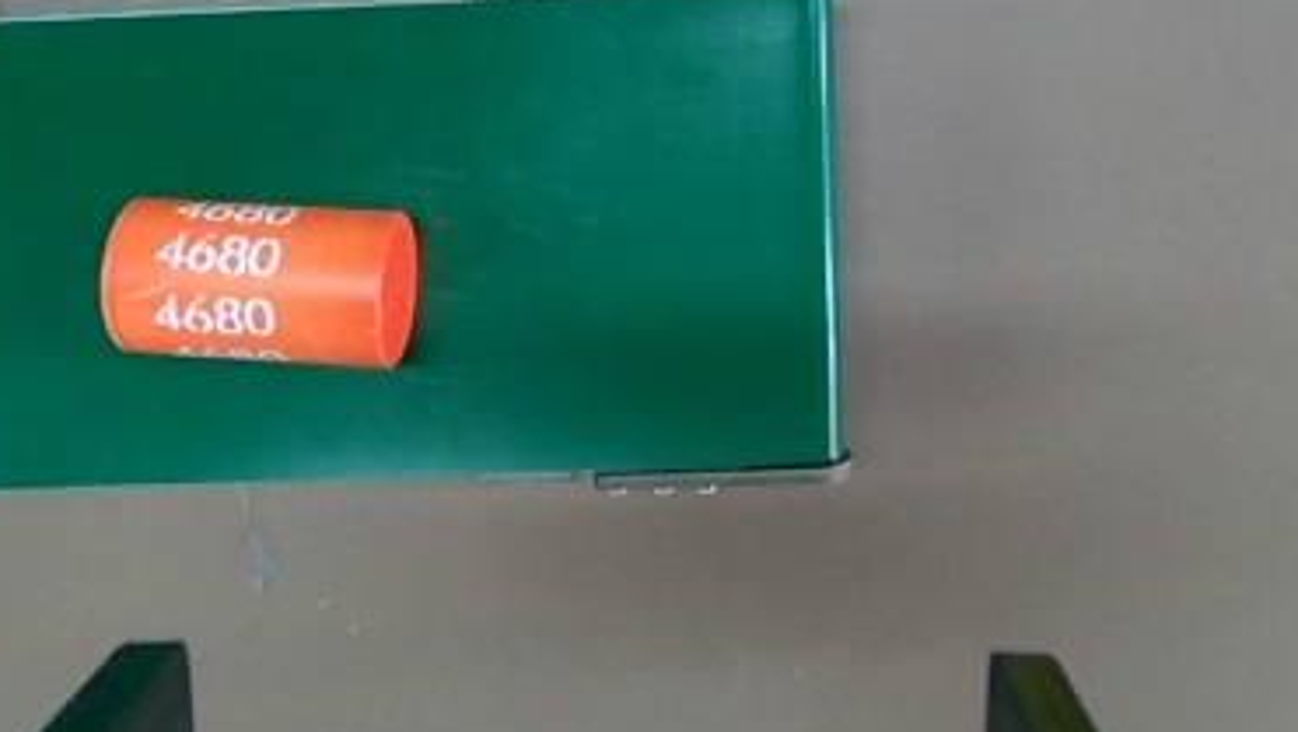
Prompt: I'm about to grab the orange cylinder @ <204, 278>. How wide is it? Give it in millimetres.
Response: approx. 46 millimetres

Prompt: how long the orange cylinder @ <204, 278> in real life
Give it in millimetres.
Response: approx. 90 millimetres

